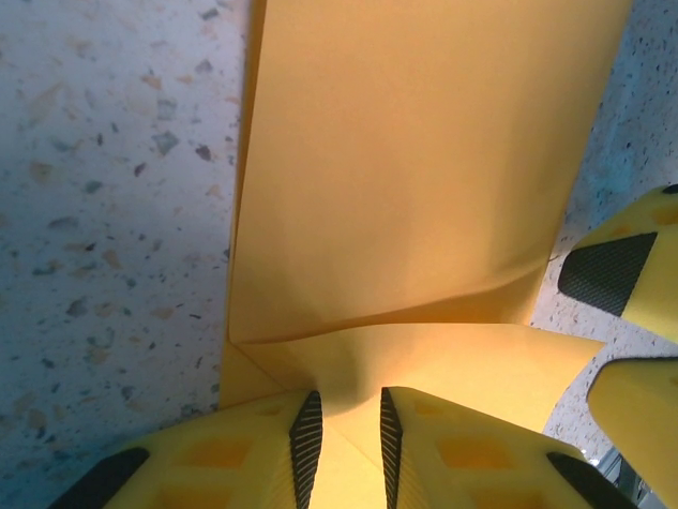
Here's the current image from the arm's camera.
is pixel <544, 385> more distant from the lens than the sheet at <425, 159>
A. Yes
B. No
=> A.
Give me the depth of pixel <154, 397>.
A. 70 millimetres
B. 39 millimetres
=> A.
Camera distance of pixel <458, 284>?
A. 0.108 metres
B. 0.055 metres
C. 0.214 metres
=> A.
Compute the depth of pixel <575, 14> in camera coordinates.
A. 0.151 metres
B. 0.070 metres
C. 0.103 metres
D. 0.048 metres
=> C.
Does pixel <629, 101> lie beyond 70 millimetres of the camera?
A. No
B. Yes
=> B.
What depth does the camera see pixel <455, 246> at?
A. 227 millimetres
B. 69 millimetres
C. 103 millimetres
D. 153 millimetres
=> C.
